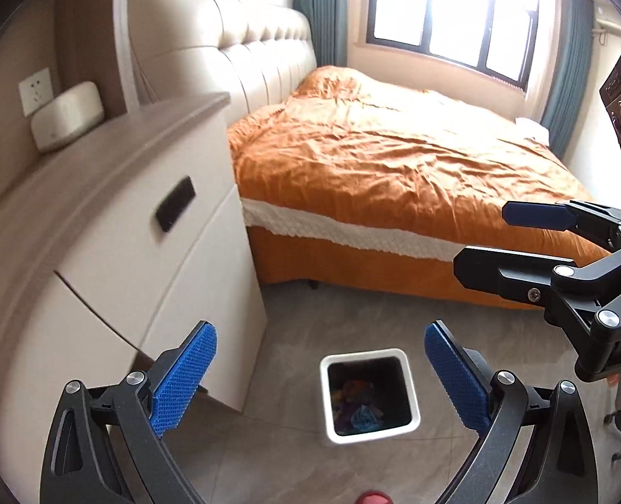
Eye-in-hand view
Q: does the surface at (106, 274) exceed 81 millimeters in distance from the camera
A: yep
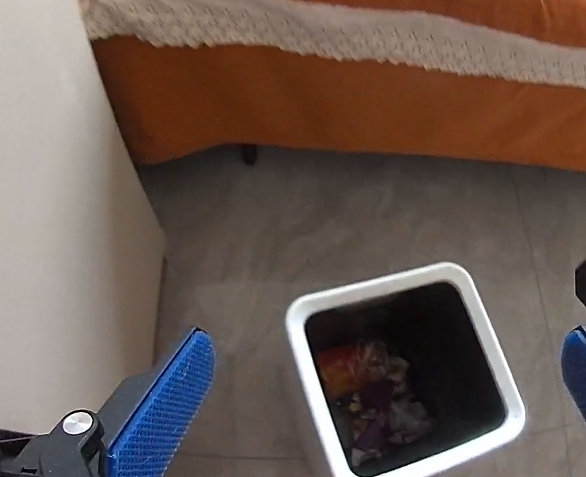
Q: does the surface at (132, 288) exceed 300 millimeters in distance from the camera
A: yep
